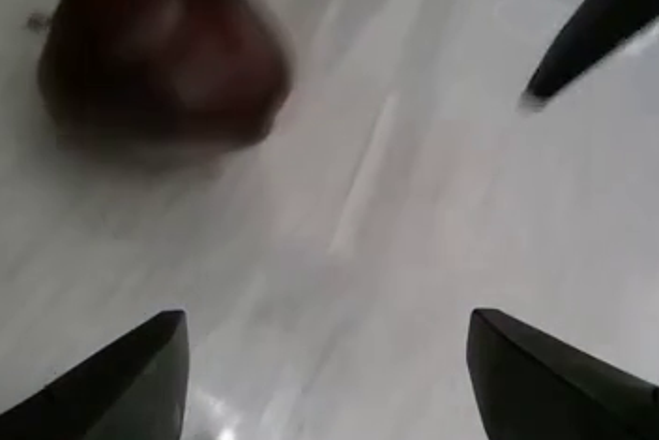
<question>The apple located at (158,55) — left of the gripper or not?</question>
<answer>yep</answer>
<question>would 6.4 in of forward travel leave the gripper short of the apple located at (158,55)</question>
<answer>nope</answer>
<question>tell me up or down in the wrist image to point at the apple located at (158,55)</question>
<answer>up</answer>
